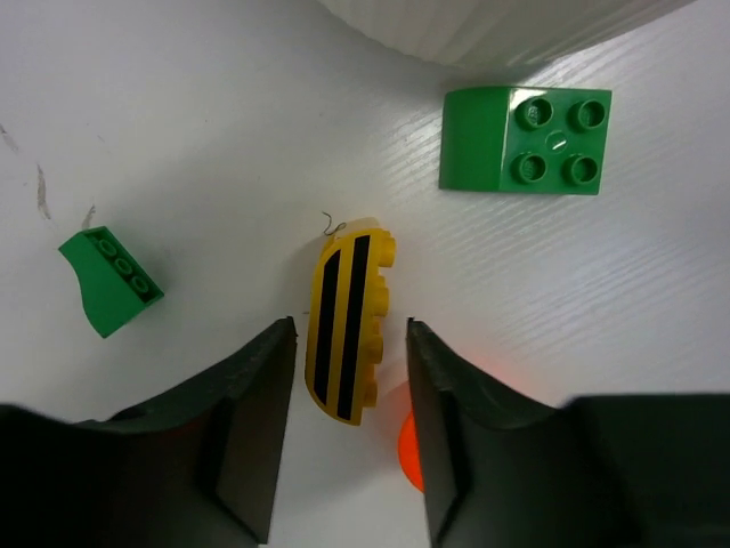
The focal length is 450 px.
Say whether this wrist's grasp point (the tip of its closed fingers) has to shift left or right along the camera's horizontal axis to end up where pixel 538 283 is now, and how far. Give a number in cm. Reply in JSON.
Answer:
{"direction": "right", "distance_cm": 6.9}

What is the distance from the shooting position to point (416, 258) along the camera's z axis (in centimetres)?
16.1

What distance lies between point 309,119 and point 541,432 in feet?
0.43

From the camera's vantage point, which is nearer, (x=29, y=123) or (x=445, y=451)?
(x=445, y=451)

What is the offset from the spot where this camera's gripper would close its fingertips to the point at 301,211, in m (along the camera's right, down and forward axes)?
(-0.017, -0.040, 0.007)

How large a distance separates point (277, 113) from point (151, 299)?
0.252ft

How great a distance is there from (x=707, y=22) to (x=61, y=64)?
0.21m

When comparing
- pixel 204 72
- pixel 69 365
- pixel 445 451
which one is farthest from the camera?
pixel 69 365

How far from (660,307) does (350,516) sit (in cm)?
14.8

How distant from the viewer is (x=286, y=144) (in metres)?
0.15

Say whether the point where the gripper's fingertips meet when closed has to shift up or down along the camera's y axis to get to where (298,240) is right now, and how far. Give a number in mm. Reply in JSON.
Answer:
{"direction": "up", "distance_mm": 31}

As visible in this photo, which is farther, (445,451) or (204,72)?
(204,72)

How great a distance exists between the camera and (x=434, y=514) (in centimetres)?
9.0

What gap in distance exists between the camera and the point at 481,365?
0.560ft

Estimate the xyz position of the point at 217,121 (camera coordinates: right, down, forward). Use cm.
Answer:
(-5.1, -5.1, 14.9)

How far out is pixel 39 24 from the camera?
0.14 m

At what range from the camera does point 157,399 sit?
8.3 cm

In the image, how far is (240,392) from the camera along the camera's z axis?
0.285ft

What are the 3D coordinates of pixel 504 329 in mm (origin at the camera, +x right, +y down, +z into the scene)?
(51, 21, 168)

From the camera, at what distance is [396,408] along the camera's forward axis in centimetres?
17.4

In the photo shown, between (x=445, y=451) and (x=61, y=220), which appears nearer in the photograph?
(x=445, y=451)

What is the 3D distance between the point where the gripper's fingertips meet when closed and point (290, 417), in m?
0.05

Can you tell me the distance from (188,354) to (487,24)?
0.14m

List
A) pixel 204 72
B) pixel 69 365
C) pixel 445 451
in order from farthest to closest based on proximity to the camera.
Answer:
pixel 69 365, pixel 204 72, pixel 445 451

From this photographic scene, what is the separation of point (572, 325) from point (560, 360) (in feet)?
0.05

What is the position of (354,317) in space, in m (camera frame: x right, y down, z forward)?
(-0.004, 0.013, 0.134)

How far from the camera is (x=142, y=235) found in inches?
6.14
